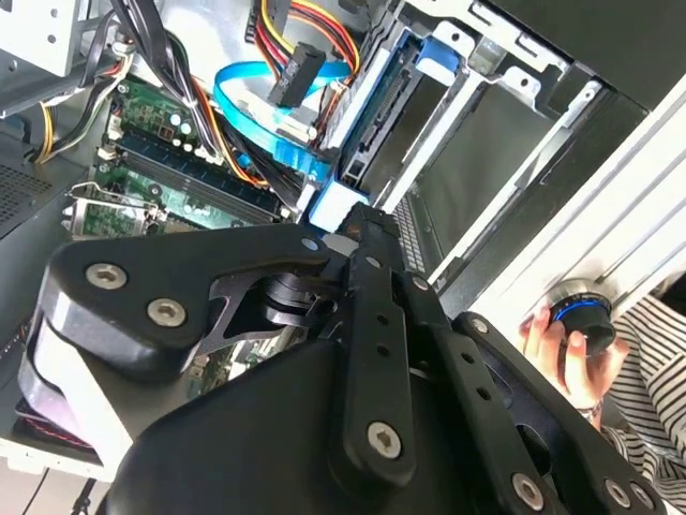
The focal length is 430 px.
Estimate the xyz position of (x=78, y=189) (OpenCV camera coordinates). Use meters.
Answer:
(-0.214, -0.054, 0.344)

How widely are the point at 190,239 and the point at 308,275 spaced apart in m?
0.03

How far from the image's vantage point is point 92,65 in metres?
0.25

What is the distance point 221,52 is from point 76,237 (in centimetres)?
19.9

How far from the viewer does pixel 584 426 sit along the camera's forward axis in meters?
0.09

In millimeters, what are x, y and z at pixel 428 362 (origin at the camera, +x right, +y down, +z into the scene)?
(20, 25, 99)

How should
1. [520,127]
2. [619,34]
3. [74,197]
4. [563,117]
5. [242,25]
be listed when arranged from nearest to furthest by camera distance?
[619,34] < [563,117] < [520,127] < [242,25] < [74,197]

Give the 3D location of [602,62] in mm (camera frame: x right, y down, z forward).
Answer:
(99, -73, 158)

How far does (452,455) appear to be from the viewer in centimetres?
7.6

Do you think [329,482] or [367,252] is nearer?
[329,482]

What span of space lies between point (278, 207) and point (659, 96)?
0.26m

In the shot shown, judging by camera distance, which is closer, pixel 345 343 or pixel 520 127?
pixel 345 343

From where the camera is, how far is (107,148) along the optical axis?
12.77 inches

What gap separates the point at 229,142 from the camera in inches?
11.50

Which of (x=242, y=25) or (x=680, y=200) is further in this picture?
(x=680, y=200)

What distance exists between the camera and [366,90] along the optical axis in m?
0.19

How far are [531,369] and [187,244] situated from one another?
88 mm

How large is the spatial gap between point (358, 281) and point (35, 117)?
1.186 feet

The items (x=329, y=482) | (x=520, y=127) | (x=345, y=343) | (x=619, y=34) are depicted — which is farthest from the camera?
(x=520, y=127)

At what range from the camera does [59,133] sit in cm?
33.6

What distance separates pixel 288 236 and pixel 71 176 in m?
0.32

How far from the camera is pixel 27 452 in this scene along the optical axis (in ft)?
1.03

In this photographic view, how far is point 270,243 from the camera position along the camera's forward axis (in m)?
0.10
